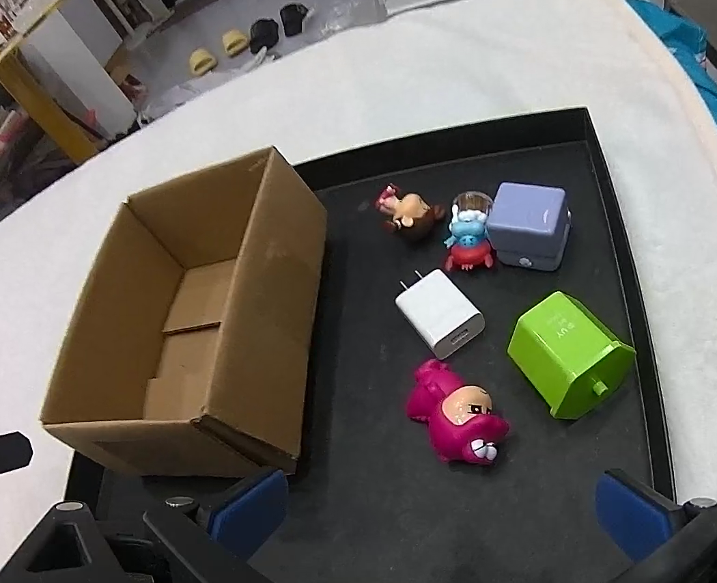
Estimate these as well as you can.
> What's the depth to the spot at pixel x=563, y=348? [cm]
approx. 21.6 centimeters
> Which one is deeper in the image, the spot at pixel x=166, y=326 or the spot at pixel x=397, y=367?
the spot at pixel x=166, y=326
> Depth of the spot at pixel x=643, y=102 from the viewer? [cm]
approx. 32.6 centimeters
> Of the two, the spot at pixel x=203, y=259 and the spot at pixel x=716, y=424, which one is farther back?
the spot at pixel x=203, y=259
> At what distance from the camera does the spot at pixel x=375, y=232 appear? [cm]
approx. 35.8 centimeters
